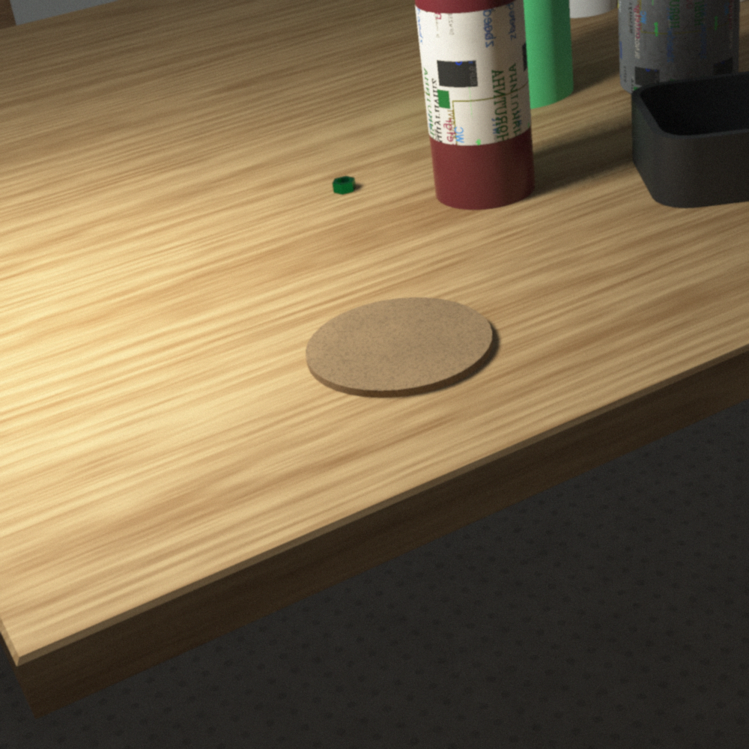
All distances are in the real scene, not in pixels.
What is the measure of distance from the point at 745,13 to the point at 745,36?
61 mm

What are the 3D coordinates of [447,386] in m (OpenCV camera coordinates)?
(0.033, 0.005, 0.589)

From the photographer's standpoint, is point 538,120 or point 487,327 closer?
point 487,327

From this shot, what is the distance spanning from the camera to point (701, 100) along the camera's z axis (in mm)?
786

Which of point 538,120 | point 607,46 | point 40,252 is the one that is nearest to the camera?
point 40,252

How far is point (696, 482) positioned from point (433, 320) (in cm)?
153.2

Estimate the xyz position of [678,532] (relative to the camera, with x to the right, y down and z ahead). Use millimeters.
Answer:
(464, 241, 1972)

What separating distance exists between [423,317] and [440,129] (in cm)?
15.2

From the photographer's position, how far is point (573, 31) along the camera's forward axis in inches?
40.77

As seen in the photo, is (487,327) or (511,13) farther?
(511,13)

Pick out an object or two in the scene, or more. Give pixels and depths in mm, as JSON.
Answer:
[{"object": "coaster", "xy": [399, 347], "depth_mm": 616}]

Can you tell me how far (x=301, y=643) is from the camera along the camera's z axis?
73.28 inches

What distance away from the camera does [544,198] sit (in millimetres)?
758

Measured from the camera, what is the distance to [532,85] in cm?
88.3

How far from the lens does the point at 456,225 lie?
73.9 centimetres

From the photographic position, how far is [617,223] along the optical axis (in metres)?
0.715

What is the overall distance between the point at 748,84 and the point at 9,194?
48.3 centimetres

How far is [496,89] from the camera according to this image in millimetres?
719
